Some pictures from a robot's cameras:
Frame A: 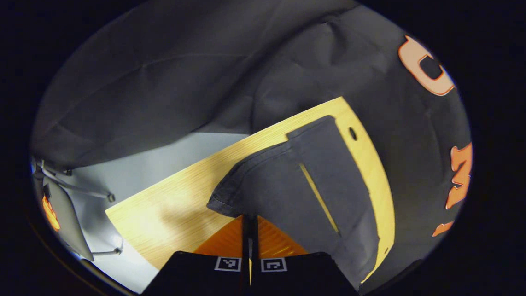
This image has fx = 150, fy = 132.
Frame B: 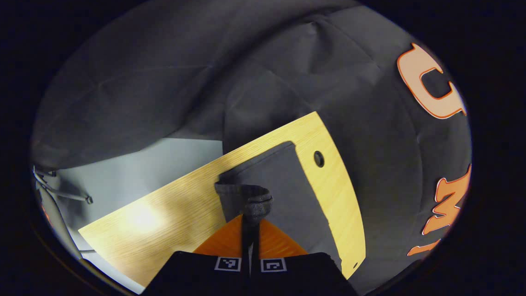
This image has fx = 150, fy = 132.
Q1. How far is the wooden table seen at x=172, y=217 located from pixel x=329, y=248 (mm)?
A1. The distance is about 452 mm.

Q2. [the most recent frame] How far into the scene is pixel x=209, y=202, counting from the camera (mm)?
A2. Pixel x=209, y=202 sits about 241 mm away.

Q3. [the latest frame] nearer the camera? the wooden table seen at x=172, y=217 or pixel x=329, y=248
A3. The wooden table seen at x=172, y=217 is in front.

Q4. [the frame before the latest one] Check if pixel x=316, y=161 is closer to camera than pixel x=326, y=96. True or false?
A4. true

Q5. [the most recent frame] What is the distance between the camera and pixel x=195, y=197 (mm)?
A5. Approximately 233 mm.

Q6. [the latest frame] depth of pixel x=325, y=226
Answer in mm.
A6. 354 mm.

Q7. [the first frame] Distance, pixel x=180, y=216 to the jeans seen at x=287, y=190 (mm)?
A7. 178 mm or so.

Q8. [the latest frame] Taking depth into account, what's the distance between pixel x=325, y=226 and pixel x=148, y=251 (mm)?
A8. Close to 457 mm.

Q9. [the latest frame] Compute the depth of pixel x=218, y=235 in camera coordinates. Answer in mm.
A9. About 91 mm.

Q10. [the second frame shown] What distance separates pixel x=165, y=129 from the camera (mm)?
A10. I'd estimate 743 mm.

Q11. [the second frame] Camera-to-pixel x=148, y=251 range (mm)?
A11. 142 mm, roughly.

